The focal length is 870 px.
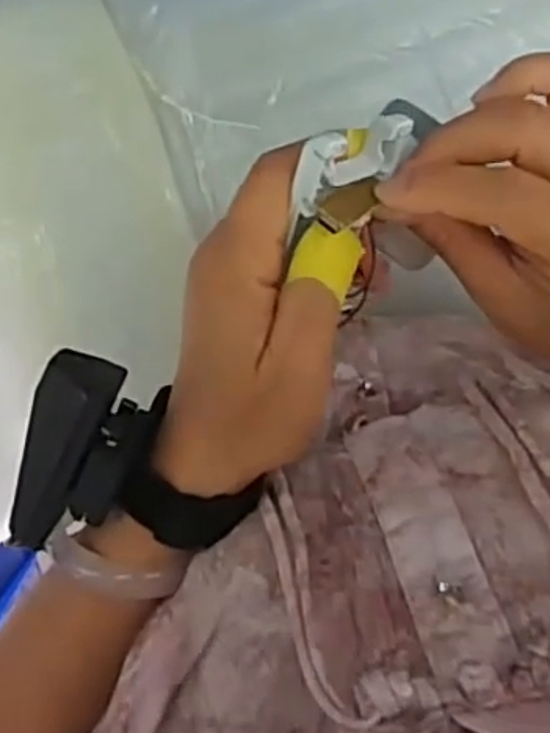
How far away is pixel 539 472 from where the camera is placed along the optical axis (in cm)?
31.5

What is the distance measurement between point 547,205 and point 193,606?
0.585 feet

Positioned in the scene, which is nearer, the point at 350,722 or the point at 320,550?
the point at 350,722

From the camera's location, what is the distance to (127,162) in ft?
1.814

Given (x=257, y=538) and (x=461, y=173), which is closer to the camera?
(x=461, y=173)

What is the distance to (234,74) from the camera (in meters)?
0.546

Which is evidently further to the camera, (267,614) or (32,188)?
(32,188)

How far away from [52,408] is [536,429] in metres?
0.175

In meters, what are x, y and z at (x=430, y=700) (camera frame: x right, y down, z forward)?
(0.041, 0.088, 0.258)

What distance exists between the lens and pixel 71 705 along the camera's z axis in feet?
1.183

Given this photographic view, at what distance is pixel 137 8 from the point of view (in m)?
0.538

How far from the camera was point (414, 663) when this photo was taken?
275 mm

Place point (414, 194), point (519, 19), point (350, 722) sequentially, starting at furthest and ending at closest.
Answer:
point (519, 19)
point (414, 194)
point (350, 722)

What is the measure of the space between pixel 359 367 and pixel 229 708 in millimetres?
240

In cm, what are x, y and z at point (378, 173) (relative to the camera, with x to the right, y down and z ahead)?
(3.7, -6.9, 30.3)

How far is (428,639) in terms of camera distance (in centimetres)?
28.3

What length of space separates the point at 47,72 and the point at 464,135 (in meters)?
0.345

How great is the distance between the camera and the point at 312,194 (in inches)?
11.34

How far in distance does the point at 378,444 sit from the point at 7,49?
0.369 m

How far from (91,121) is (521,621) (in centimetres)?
40.4

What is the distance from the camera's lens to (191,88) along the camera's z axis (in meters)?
0.548

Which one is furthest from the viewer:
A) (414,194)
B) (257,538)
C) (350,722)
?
(257,538)

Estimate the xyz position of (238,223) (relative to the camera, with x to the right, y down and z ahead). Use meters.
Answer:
(-0.012, -0.050, 0.296)
